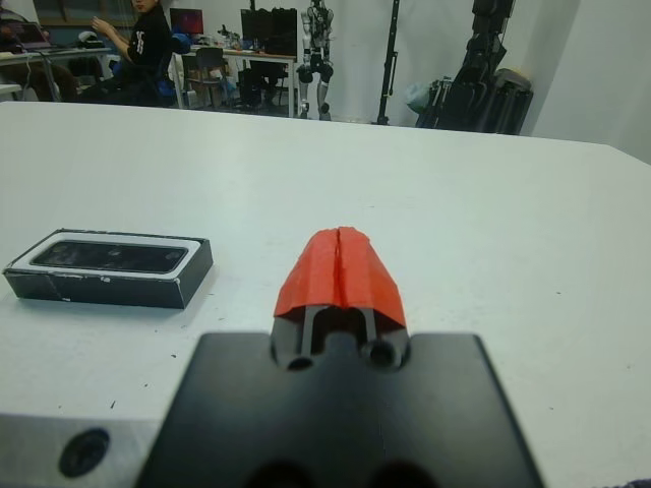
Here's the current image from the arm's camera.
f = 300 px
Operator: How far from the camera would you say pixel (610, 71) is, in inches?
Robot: 73.0 inches.
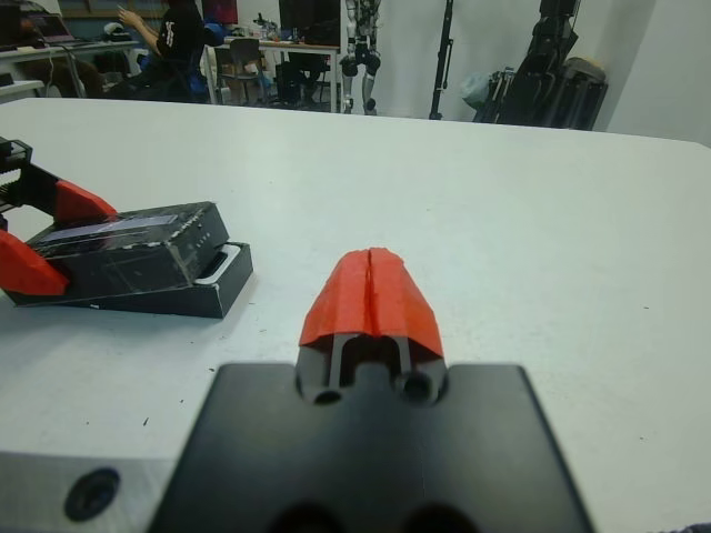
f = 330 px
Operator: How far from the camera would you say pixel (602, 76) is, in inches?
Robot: 88.0 inches.
